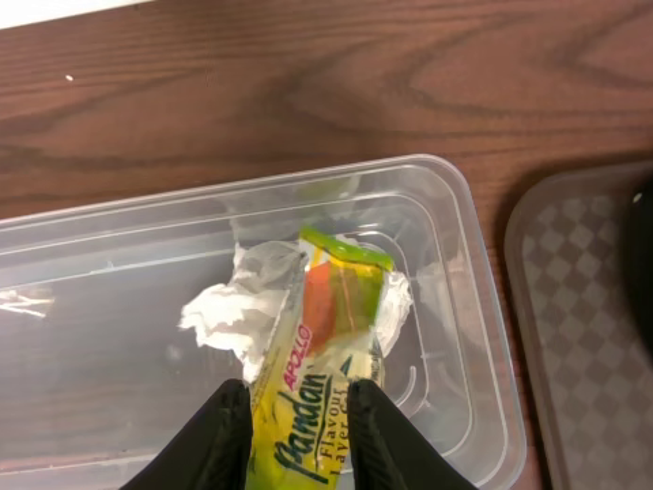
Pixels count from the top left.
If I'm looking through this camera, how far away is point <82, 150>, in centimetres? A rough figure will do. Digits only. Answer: 30
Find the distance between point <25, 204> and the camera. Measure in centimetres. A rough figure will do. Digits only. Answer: 30
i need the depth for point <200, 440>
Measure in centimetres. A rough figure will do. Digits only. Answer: 7
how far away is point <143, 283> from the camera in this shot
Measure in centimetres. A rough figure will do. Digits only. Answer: 28
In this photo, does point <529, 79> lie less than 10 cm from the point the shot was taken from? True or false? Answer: false
